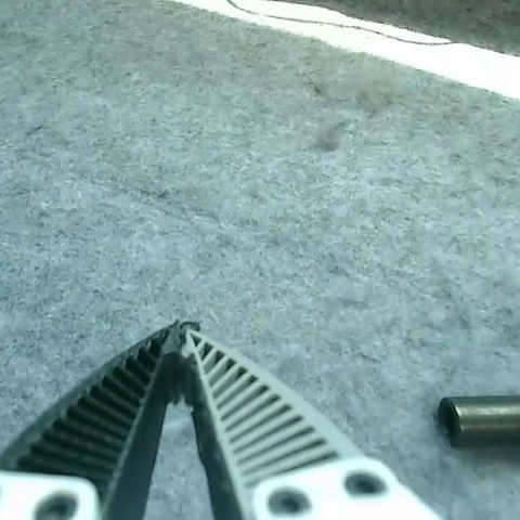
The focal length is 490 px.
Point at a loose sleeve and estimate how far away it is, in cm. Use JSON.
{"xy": [495, 421], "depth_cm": 17.5}
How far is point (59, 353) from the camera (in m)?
0.206
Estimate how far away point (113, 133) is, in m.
0.274
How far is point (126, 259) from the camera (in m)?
0.230
